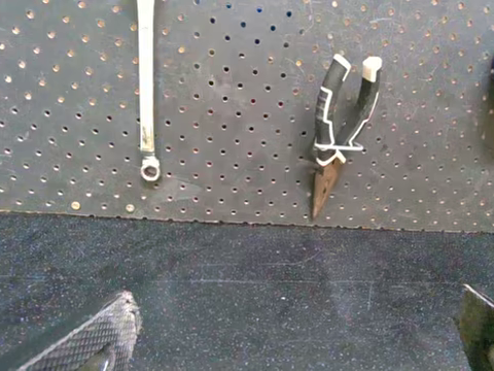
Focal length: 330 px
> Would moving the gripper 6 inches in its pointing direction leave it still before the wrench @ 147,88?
Yep
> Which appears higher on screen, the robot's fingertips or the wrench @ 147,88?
The wrench @ 147,88
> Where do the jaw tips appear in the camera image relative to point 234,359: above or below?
Above
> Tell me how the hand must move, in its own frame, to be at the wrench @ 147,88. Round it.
Left 14 centimeters, up 2 centimeters, forward 22 centimeters
